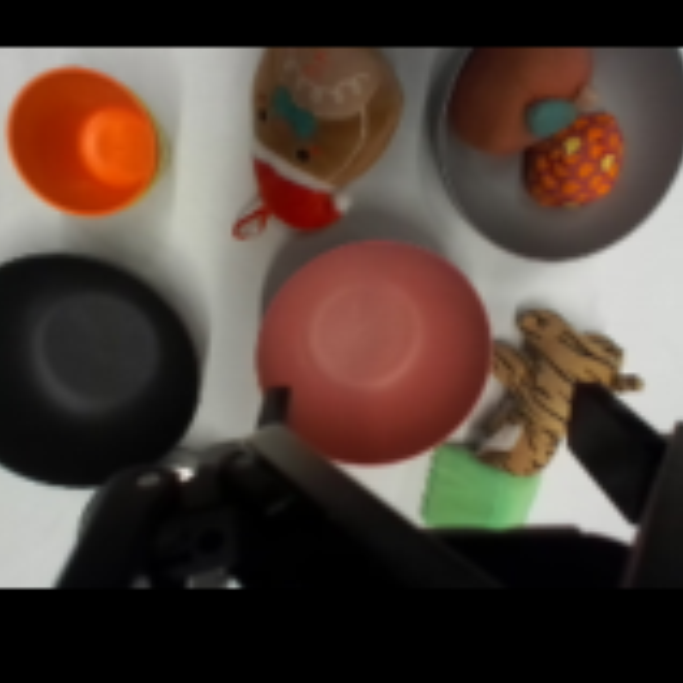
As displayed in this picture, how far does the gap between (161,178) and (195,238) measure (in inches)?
1.98

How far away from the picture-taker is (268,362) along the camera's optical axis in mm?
389

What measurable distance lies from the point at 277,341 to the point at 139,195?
14.4 cm

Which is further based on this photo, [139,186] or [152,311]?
[152,311]

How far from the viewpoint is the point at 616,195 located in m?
0.40

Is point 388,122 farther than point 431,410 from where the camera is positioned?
No

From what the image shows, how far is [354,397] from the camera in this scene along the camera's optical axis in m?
0.45

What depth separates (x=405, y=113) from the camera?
0.39 meters

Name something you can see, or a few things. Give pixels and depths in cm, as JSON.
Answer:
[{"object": "striped toy", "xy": [551, 393], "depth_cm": 40.8}, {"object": "pink bowl", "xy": [375, 350], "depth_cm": 44.1}, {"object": "brown plush toy", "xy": [324, 126], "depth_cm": 33.8}, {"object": "green triangle", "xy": [478, 487], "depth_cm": 45.1}, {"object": "grey bowl", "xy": [646, 161], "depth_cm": 39.0}, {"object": "orange cup", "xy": [88, 139], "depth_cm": 35.4}]

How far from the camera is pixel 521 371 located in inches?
16.85

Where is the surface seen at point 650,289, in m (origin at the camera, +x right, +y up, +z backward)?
(0.270, 0.045, -0.460)

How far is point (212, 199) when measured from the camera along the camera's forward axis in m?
0.39

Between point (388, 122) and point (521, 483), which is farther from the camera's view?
point (521, 483)

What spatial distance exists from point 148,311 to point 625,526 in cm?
50.2

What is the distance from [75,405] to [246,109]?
0.897ft

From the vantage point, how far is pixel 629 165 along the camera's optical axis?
39.7 centimetres

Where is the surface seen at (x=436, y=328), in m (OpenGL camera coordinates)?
(0.078, 0.011, -0.431)

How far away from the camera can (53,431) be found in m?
0.41
